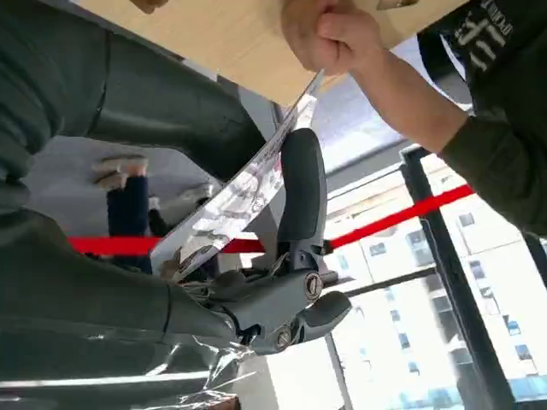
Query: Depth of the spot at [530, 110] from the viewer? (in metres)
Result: 0.611 m
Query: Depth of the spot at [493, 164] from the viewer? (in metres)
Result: 0.571 m
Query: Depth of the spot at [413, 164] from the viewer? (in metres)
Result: 3.131 m
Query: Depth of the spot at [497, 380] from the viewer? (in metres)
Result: 2.445 m
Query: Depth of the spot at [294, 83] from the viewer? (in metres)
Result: 0.532 m
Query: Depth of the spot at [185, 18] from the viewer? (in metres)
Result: 0.369 m
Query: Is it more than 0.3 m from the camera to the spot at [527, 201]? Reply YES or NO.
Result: YES
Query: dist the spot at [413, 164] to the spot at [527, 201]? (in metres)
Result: 2.692 m
